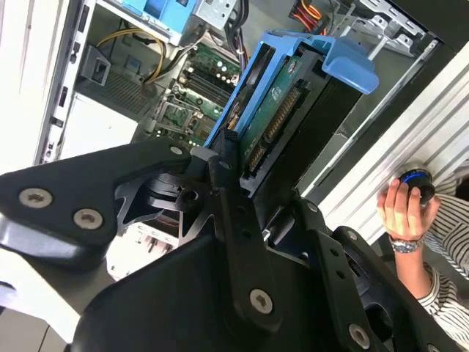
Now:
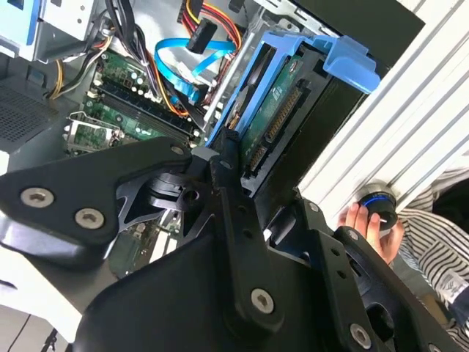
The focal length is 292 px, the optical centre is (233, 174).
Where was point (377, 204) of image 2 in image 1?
[416, 180]
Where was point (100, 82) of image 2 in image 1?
[192, 69]
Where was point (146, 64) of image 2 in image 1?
[241, 52]
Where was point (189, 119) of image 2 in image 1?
hidden
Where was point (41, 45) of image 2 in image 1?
[184, 34]
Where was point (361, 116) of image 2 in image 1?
hidden
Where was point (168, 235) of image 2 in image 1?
hidden
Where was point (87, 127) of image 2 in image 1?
[173, 108]
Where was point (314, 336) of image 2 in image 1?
on the gripper
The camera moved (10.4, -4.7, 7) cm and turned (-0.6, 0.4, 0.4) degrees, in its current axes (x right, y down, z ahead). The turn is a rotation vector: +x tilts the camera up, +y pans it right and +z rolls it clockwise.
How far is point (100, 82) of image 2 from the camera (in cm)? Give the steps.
In image 1: (192, 69)
Lens distortion: small
Without the rotation = (192, 69) rotated by (0.6, -0.4, -0.4) degrees = (189, 66)
Parallax in x = 189 - 100 = 89 px
Pixels from centre = 189 - 233 = -44 px
Depth = (focal length * move right - pixels from centre * move ahead) / parallax = (292 * 10.4 - (-44) * 7) / 89 = (3036.8 - (-308)) / 89 = 3344.8 / 89 = 37.6 cm
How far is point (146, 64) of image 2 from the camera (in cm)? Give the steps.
In image 1: (241, 52)
Lens distortion: small
Without the rotation = (241, 52) rotated by (0.6, -0.4, -0.4) degrees = (238, 48)
Parallax in x = 238 - 146 = 92 px
Pixels from centre = 238 - 233 = 5 px
Depth = (focal length * move right - pixels from centre * move ahead) / parallax = (292 * 10.4 - 5 * 7) / 92 = (3036.8 - 35) / 92 = 3001.8 / 92 = 32.6 cm
